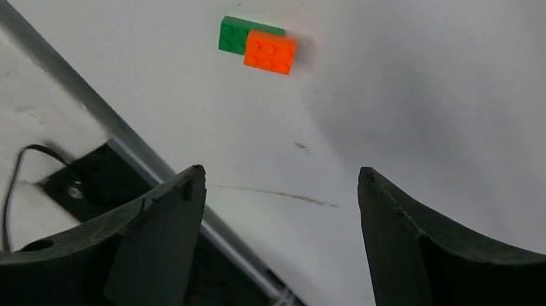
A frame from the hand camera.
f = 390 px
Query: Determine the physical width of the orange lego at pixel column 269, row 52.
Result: About 2.4 centimetres.
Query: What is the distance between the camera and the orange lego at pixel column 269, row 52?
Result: About 18.9 centimetres.
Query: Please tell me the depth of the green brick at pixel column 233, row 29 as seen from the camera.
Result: 19.5 centimetres, roughly.
